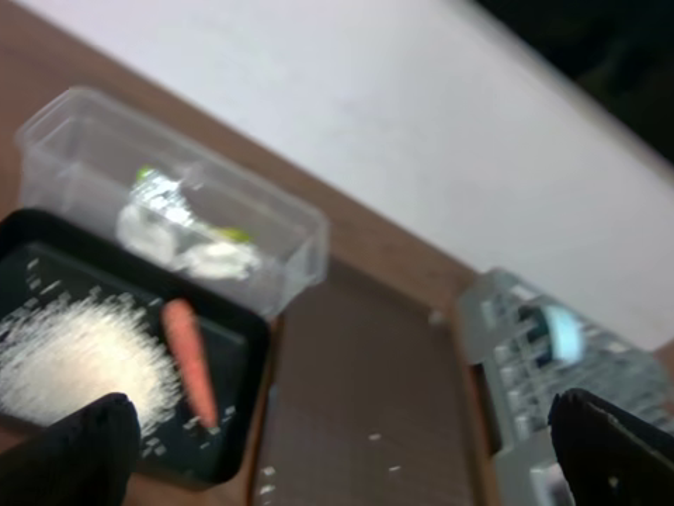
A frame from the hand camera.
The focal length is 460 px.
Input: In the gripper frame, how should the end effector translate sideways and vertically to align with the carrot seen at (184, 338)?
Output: 153 mm to the left, 197 mm down
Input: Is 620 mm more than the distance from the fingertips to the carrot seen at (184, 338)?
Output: yes
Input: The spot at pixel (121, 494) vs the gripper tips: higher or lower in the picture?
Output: lower
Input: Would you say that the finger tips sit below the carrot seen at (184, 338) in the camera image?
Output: yes
